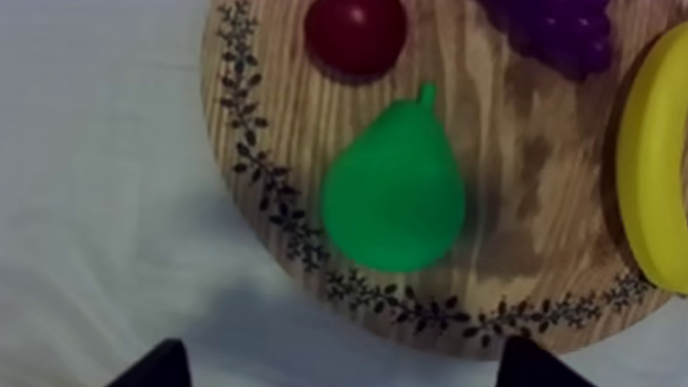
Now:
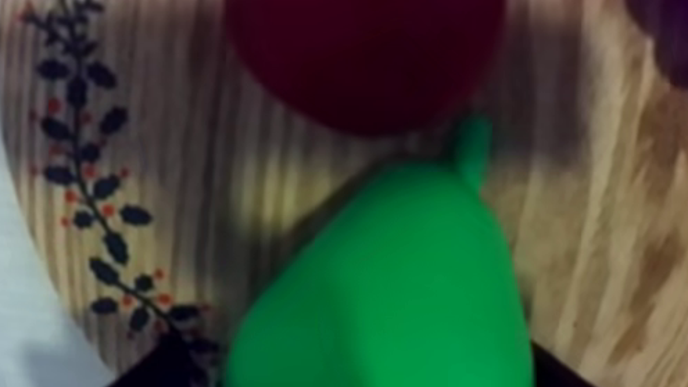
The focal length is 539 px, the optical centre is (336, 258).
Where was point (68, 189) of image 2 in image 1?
[230, 109]
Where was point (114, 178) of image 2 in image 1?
[252, 105]
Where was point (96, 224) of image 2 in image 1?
[241, 126]
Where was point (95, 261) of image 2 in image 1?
[238, 144]
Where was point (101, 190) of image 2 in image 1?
[246, 110]
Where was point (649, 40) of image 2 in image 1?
[504, 35]
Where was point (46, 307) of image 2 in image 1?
[205, 180]
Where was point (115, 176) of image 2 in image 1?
[253, 104]
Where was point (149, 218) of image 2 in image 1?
[266, 124]
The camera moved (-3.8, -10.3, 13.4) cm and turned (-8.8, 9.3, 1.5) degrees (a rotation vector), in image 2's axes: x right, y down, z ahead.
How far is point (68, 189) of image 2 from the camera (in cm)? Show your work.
Match in image 1: (230, 109)
Lens distortion: too large to triangulate
Depth by eye: about 11.8 cm
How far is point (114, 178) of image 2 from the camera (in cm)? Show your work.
Match in image 1: (252, 105)
Lens distortion: too large to triangulate
Depth by eye: about 11.9 cm
